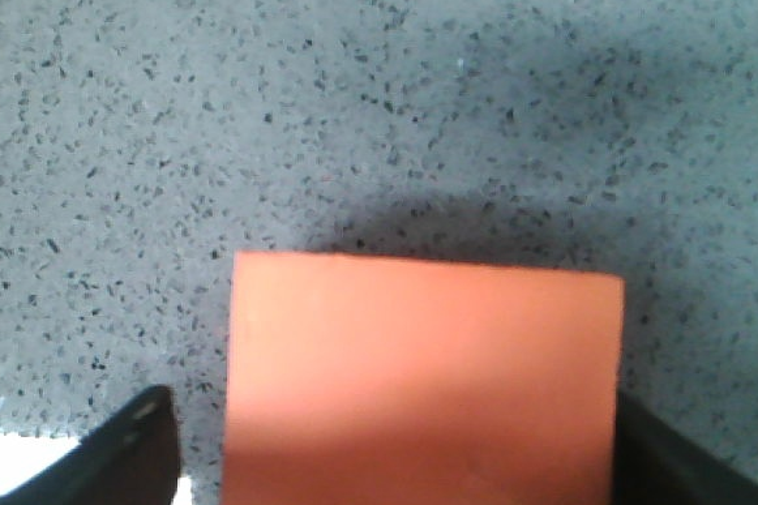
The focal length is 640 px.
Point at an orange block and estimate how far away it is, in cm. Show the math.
Position in the image: (420, 424)
Edge pixels: (228, 415), (612, 436)
Size in the image = √((612 - 228)² + (436 - 415)²) = 385 px
Physical size ≈ 5.7 cm
Distance = focal length · physical size / size in the image = 640 · 5.7 / 385 = 9.5 cm
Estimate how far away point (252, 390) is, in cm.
9.5
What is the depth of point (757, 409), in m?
0.158
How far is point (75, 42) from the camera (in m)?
0.158
